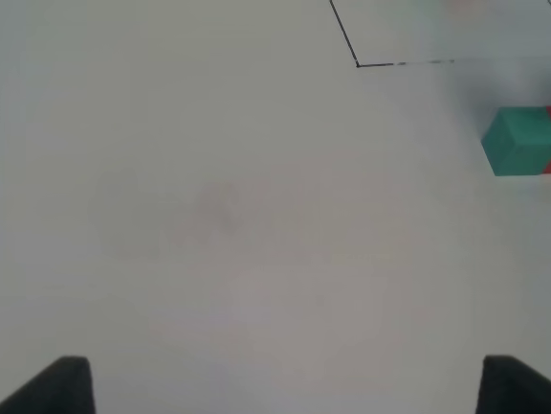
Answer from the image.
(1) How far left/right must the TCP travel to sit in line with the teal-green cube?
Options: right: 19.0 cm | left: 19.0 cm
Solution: right: 19.0 cm
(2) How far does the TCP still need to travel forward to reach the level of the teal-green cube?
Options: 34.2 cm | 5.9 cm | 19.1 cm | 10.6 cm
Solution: 34.2 cm
